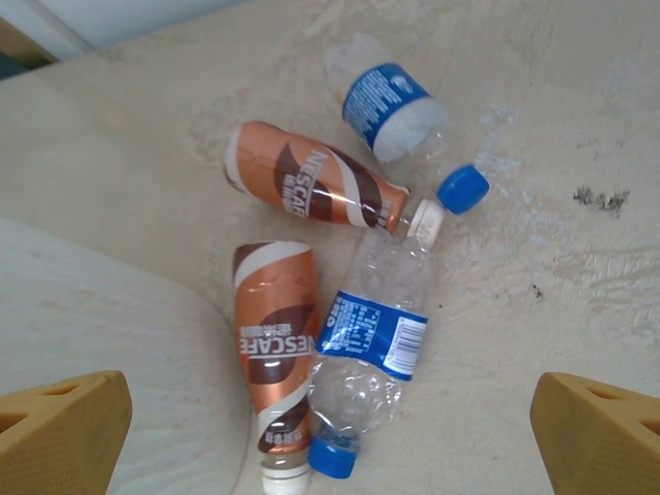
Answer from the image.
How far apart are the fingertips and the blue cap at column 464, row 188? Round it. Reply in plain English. It measures 0.20 m.
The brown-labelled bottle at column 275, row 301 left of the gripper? Yes
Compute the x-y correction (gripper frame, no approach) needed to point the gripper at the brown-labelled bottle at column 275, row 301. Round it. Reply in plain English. Go 0.04 m to the left and 0.08 m down.
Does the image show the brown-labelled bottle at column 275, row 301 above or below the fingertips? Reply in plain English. In the image, the brown-labelled bottle at column 275, row 301 is above the fingertips.
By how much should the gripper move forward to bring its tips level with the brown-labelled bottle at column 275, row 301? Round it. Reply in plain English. Looks like 0.15 m.
